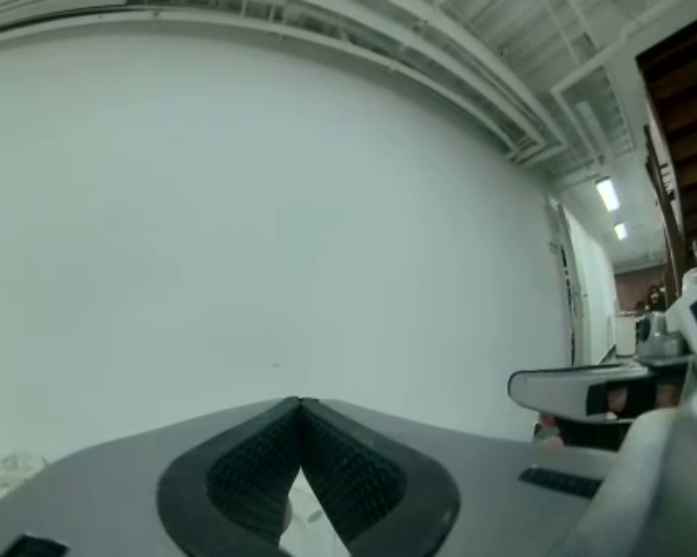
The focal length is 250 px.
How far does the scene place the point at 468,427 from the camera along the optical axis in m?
1.075

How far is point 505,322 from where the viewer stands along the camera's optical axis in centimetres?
136.2

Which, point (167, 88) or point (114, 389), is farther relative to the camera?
point (167, 88)

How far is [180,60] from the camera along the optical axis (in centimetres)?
70.3

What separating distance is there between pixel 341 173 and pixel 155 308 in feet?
2.727

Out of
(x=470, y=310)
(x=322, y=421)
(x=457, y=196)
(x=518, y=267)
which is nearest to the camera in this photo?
(x=322, y=421)

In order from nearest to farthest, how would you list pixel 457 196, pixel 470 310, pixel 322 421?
pixel 322 421 < pixel 470 310 < pixel 457 196

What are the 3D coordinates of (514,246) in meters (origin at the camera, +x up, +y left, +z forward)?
(0.215, -1.140, 1.615)

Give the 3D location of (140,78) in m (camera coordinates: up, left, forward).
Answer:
(0.826, 0.769, 0.605)

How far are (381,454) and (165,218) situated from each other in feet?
2.631

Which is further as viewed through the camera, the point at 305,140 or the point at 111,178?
the point at 305,140

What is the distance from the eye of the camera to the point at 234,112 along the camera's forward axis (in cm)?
78.5

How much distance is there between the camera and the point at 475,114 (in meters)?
1.508

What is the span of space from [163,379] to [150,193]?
0.568 meters

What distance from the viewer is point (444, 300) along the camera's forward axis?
1.113 meters

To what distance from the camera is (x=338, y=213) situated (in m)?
0.916

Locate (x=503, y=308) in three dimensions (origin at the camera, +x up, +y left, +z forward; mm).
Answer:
(-168, -893, 1375)

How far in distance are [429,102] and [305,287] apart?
1574mm

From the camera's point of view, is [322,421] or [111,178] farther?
[111,178]

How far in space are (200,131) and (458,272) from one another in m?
1.263

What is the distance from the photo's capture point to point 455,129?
157.9 centimetres

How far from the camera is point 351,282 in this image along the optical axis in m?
0.885

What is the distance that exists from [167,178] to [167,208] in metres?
0.109
